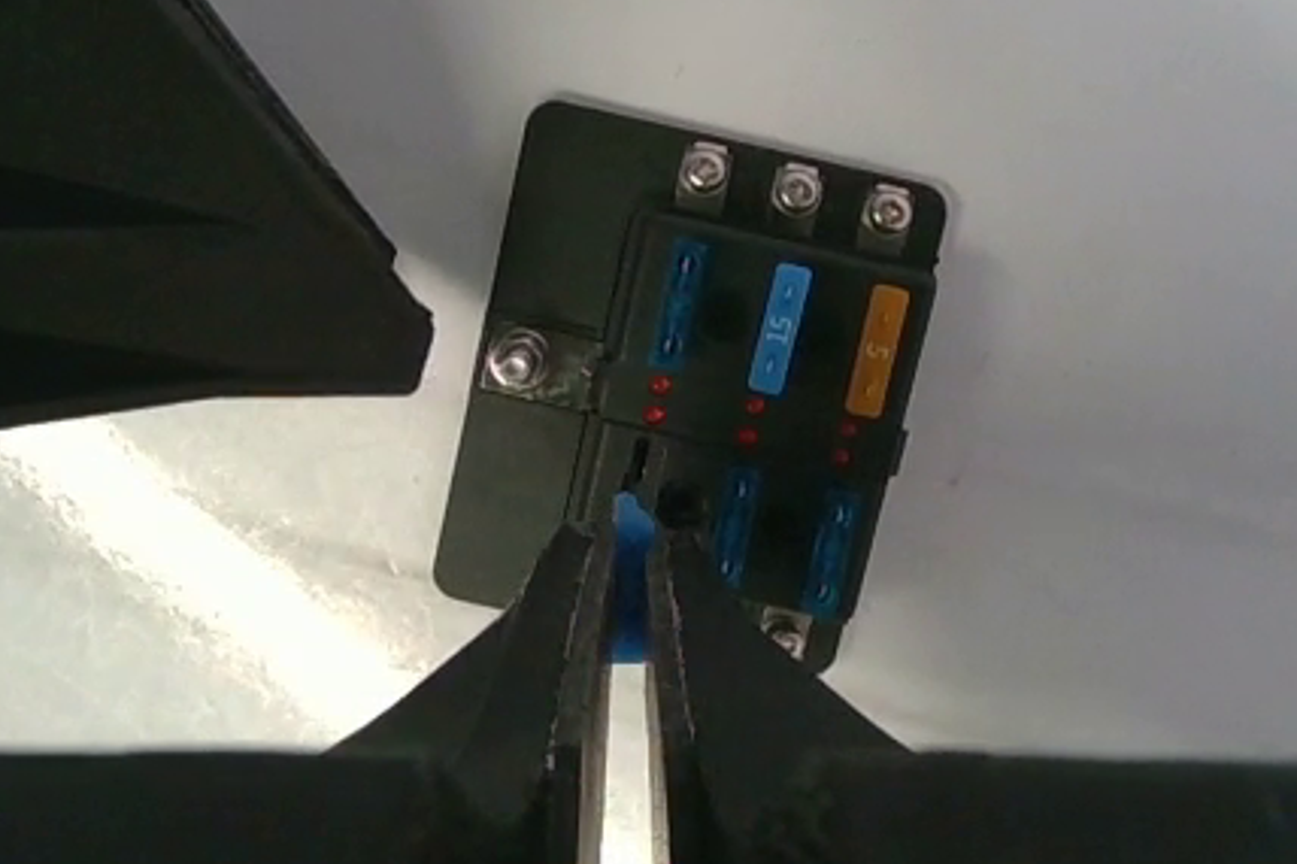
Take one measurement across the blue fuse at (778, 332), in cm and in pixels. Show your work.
Actual span ≈ 2.0 cm
Edges: (764, 391), (795, 265)
Apparent span = √((795 − 764)² + (391 − 265)²) = 130 px
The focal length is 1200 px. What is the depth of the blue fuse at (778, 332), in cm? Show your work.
Distance from the camera = focal length × actual span ÷ apparent span = 1200 × 2.0 ÷ 130 = 18.5 cm
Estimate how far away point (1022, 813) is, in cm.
3.2
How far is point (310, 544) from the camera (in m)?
0.21
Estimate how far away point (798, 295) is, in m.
0.18
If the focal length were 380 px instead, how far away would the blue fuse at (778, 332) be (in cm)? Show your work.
Distance from the camera = focal length × actual span ÷ apparent span = 380 × 2.0 ÷ 130 = 5.8 cm
